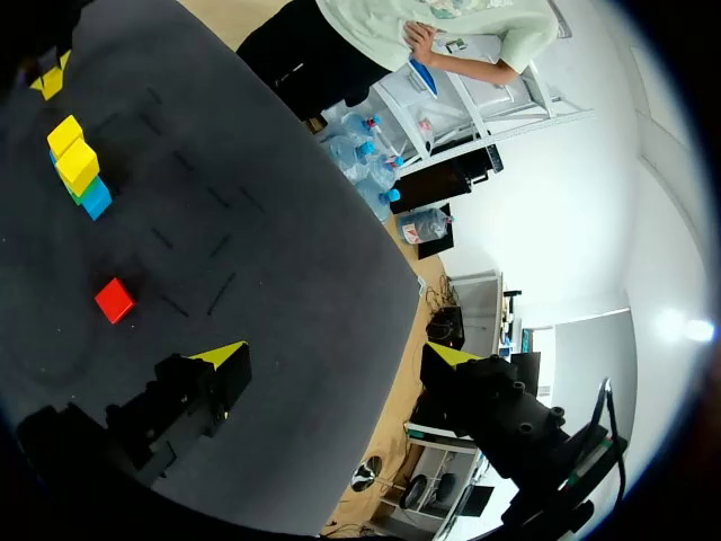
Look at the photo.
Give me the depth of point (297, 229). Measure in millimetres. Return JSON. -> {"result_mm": 332}
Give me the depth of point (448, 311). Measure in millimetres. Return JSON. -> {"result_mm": 2151}
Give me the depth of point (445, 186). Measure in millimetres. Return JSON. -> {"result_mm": 1526}
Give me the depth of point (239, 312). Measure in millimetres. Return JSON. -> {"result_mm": 253}
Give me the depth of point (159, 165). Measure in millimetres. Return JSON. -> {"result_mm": 195}
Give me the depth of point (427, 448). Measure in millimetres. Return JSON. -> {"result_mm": 1534}
